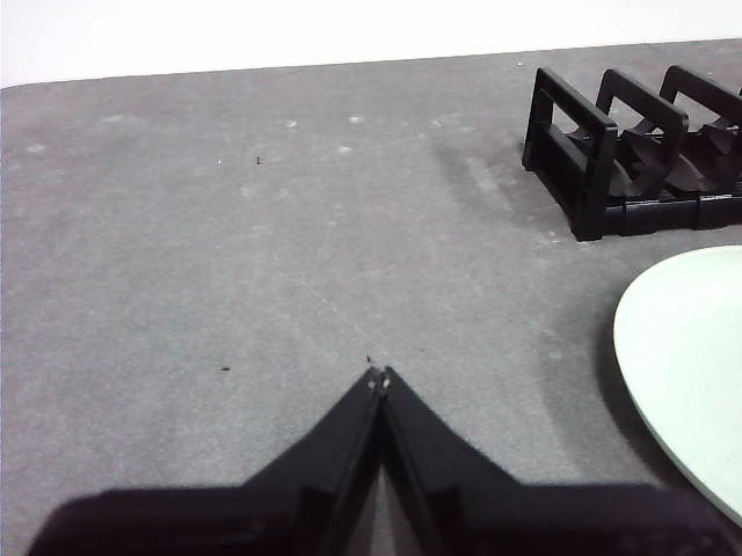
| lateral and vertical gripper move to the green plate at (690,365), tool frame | 14.6 cm to the right, 5.4 cm down. |
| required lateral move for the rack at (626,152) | Right. |
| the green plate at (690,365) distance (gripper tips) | 18.8 cm. |
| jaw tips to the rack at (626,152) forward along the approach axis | 27.4 cm. |
